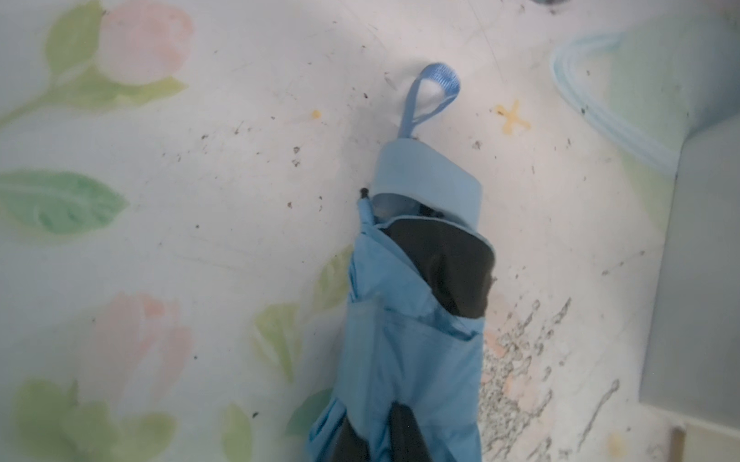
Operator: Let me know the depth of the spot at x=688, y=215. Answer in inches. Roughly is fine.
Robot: about 7 inches
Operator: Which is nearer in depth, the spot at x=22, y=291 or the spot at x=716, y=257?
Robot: the spot at x=22, y=291
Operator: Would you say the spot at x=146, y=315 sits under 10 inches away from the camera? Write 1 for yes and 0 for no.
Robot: 1
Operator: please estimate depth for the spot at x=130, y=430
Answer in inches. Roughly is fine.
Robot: about 5 inches
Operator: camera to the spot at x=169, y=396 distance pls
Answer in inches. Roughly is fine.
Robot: about 5 inches
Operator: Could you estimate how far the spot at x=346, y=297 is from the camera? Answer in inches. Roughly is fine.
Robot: about 5 inches
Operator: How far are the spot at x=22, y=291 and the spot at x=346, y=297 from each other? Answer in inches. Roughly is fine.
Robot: about 5 inches
